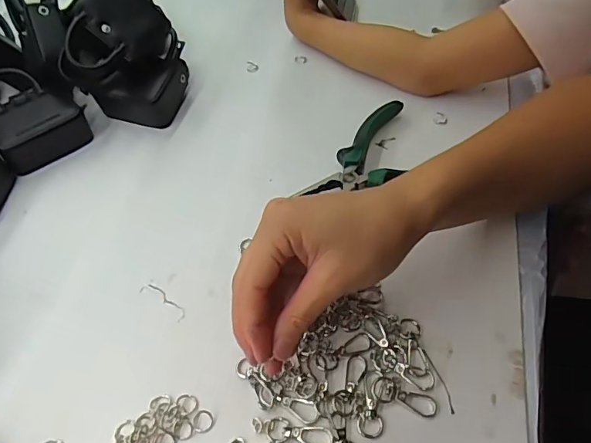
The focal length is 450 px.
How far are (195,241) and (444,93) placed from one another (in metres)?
0.280

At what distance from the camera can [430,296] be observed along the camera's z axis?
0.312 meters

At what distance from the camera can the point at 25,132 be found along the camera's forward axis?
1.309ft

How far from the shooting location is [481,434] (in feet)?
0.857

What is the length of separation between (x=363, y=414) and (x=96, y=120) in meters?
0.380

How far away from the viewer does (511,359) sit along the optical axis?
0.285 metres

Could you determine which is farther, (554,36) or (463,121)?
(463,121)

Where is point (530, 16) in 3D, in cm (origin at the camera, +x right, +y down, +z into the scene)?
(19.1, -16.7, 36.2)

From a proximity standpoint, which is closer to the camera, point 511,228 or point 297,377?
point 297,377

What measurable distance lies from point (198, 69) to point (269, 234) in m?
0.311

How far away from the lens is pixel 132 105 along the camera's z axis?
42.5 centimetres

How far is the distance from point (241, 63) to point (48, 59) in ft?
0.587

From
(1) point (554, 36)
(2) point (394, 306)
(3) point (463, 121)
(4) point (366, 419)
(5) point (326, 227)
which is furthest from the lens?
(3) point (463, 121)

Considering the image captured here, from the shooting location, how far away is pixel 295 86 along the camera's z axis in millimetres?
483

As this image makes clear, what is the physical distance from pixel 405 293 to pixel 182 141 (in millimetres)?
275

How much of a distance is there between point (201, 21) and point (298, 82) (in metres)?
0.154

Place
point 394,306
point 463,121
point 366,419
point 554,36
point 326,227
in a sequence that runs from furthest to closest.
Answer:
point 463,121, point 554,36, point 394,306, point 366,419, point 326,227

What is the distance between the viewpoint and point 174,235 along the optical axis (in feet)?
1.418

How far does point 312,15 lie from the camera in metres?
0.474

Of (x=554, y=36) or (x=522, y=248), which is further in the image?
(x=554, y=36)

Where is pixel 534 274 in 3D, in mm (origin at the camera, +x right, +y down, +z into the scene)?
(172, 38, 319)

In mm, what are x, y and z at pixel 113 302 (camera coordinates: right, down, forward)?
(-154, 69, 386)

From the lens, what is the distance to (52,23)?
0.413 m
